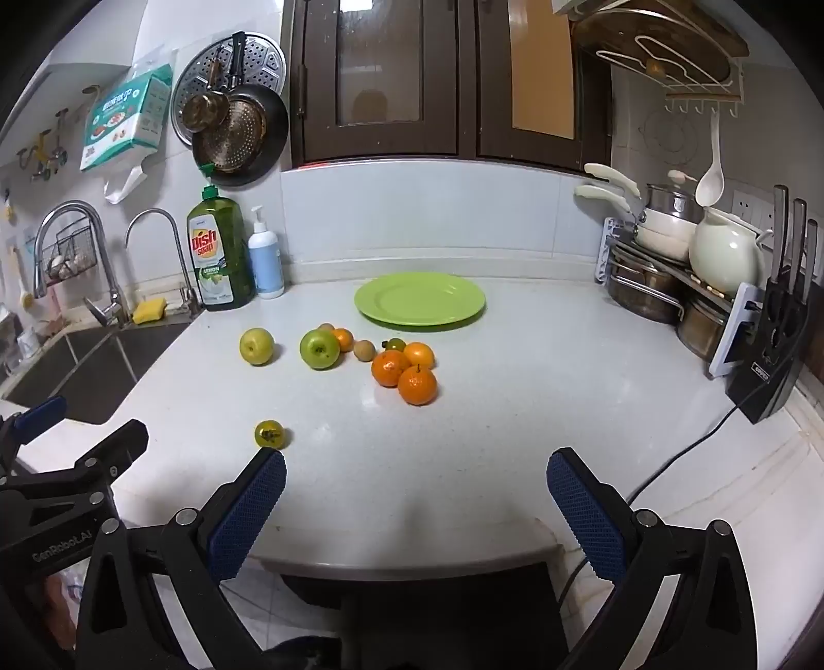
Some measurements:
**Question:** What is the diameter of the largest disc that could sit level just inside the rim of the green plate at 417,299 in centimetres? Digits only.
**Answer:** 19.5

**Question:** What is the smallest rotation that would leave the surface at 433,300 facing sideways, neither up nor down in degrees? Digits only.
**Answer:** 88

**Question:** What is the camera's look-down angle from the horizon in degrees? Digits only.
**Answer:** 30

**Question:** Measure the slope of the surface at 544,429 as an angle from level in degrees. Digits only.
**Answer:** 0

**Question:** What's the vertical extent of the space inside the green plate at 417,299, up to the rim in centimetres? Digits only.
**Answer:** 1.6

